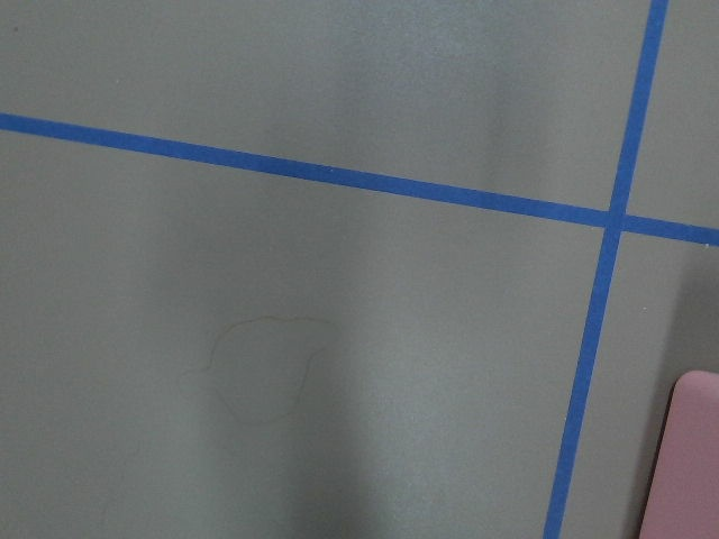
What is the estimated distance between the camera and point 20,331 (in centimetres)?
33.2

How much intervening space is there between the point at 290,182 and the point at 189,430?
0.559 feet

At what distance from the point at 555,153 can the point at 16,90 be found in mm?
334

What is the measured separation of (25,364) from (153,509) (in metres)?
0.12

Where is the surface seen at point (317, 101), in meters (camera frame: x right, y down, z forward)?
(-0.026, -0.101, 0.315)

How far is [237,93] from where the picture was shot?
317 millimetres

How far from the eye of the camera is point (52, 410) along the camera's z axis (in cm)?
33.5

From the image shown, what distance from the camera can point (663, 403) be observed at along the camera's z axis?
0.32 metres

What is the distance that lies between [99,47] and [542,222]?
0.29 m

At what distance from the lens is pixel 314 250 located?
0.32m

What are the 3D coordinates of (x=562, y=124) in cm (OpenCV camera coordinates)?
(12.0, -8.6, 30.9)

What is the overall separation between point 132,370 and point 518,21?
1.047 feet

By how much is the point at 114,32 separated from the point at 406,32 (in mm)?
179

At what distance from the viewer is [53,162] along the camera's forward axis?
1.064 feet

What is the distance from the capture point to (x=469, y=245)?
316mm

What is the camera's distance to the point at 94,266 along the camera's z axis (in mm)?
327

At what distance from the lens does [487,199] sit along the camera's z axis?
31.3 centimetres

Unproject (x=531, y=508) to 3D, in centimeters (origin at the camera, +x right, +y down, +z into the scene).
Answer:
(10.7, 15.1, 32.5)
